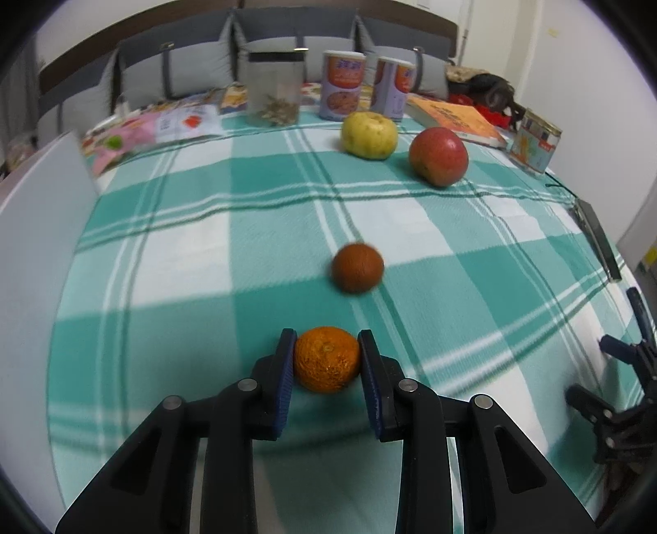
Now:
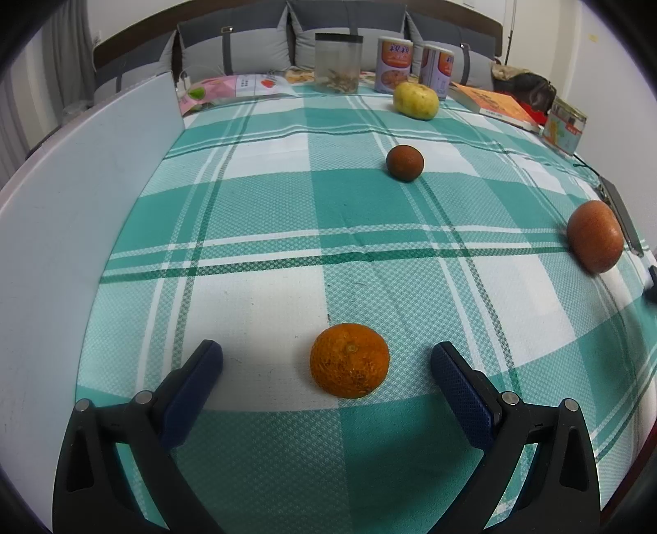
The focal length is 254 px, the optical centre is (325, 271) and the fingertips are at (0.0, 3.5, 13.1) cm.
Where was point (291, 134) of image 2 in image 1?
[210, 215]
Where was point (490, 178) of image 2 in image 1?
[466, 252]
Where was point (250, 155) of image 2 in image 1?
[159, 258]
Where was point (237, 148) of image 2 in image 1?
[148, 243]
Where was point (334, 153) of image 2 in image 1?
[262, 250]
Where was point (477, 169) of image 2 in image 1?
[449, 239]
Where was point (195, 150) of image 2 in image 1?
[105, 240]
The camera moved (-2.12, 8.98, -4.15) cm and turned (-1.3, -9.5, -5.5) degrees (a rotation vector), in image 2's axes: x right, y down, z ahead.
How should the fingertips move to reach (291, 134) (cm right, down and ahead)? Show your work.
In image 1: (210, 215)
Lens distortion: too large to triangulate
Estimated depth ≈ 24.9 cm
Right of the camera ≈ -3.7 cm
Down from the camera ≈ -15.1 cm
Offset = (right, down, depth) - fingertips = (-3.7, -15.1, 24.9) - (0.0, 3.5, 13.1) = (-3.7, -18.6, 11.8) cm
Between the fingers? no
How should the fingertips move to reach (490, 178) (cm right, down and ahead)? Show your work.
In image 1: (466, 252)
Lens distortion: too large to triangulate
Estimated depth ≈ 21.2 cm
Right of the camera ≈ 17.4 cm
Down from the camera ≈ -9.8 cm
Offset = (right, down, depth) - fingertips = (17.4, -9.8, 21.2) - (0.0, 3.5, 13.1) = (17.4, -13.3, 8.1) cm
Between the fingers? no
